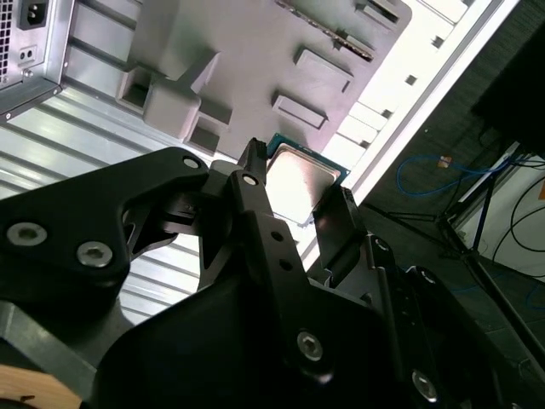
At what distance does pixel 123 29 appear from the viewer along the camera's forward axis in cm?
31.1

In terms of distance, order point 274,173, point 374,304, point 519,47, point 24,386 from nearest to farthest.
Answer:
point 374,304, point 274,173, point 24,386, point 519,47

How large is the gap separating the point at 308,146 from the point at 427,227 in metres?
1.289

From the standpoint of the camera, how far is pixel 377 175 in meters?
0.399

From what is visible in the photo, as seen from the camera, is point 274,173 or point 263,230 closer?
point 263,230

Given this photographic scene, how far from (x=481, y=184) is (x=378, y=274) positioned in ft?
4.041

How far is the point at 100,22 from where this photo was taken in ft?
1.011

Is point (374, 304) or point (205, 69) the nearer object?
point (374, 304)

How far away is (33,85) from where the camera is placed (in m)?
0.305

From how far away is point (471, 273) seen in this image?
1.122 meters

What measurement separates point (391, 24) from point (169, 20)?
0.642 feet

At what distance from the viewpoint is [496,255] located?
4.683 ft

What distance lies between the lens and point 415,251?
5.180 feet

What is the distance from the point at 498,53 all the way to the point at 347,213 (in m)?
1.308

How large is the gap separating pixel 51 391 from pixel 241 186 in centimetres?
107.6

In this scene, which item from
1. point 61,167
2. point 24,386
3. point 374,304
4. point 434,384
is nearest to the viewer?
point 434,384

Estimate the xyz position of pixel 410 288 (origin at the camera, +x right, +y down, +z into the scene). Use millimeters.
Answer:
(41, 26, 100)

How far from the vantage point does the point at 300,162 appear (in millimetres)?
156

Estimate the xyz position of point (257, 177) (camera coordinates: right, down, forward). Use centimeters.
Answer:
(-0.5, -0.9, 11.9)

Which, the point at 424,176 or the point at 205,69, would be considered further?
the point at 424,176

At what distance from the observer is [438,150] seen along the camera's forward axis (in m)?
1.309

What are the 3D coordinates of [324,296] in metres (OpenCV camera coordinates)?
(0.014, 0.025, 0.088)

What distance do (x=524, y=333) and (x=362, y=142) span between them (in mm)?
956
